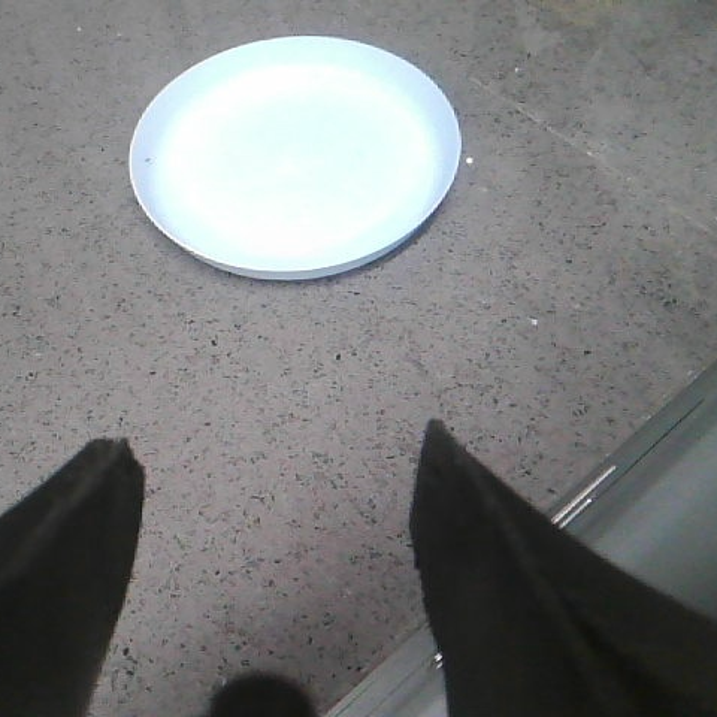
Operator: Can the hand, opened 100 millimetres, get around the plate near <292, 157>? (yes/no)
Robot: no
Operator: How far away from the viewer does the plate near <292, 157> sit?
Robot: 16.7 inches
